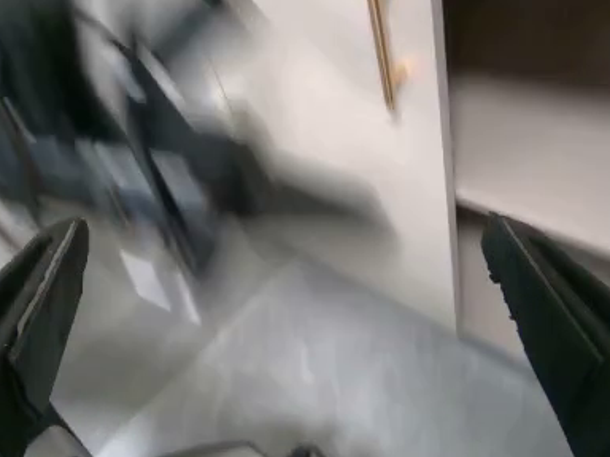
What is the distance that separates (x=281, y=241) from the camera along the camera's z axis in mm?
1151

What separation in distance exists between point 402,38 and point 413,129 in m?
0.106

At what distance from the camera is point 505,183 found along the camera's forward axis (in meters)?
0.606

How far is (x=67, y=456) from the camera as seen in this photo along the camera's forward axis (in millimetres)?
497

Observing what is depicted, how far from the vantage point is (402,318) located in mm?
1023

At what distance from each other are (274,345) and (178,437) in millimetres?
265

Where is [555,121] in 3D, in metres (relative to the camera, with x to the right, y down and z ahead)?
(0.298, -0.129, 0.661)

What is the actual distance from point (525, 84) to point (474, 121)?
0.315ft

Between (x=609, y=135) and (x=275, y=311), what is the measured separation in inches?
27.38

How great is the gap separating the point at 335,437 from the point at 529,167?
22.48 inches

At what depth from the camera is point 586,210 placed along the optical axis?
1.812 ft

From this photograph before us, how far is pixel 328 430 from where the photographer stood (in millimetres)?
932

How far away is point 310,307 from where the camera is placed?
109.6 centimetres

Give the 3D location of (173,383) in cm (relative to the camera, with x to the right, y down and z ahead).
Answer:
(-28.2, 33.2, 108.7)

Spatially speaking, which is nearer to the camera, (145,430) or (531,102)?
(531,102)

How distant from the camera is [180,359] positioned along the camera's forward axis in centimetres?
108.3

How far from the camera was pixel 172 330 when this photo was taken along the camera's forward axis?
1036mm

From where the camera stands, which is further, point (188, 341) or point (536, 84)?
point (188, 341)

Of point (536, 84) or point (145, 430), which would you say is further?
point (145, 430)

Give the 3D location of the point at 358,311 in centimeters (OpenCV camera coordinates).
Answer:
(10.4, 16.7, 105.9)

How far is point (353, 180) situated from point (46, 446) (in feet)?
1.613
